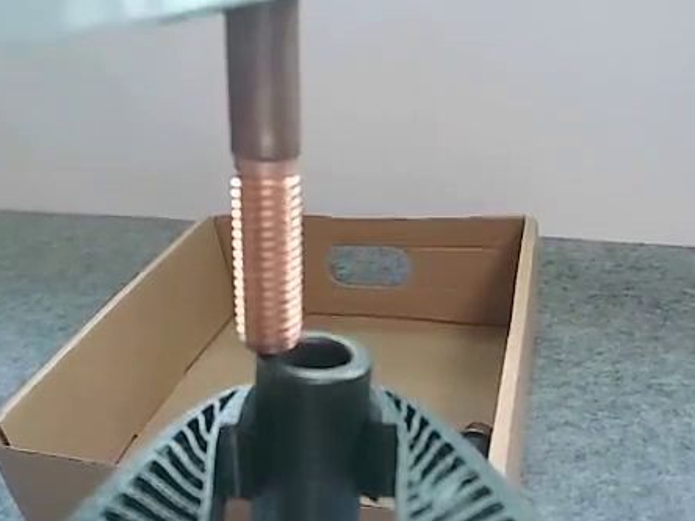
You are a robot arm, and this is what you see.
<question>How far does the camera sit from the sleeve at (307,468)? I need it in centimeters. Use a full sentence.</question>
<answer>The camera sees the sleeve at (307,468) at a depth of 11.5 cm.</answer>
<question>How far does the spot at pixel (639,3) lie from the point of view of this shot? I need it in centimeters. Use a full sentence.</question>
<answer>Looking through the camera, the spot at pixel (639,3) is about 37.6 cm away.</answer>
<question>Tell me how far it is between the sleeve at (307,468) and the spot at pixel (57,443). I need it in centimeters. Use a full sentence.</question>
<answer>The sleeve at (307,468) and the spot at pixel (57,443) sit about 21.6 cm from each other.</answer>
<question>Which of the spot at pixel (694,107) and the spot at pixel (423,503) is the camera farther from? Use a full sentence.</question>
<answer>Out of the spot at pixel (694,107) and the spot at pixel (423,503), the one further from the camera is the spot at pixel (694,107).</answer>
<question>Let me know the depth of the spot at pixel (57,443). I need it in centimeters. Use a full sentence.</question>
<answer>From where the picture was taken, the spot at pixel (57,443) is about 29.6 cm away.</answer>
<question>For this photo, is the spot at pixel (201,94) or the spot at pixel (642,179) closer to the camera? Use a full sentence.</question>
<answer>Looking at the spot at pixel (201,94) and the spot at pixel (642,179), what sits nearer the lens is the spot at pixel (642,179).</answer>
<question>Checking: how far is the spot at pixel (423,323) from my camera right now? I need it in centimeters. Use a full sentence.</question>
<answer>As far as I can tell, the spot at pixel (423,323) is 39.5 cm from the camera.</answer>
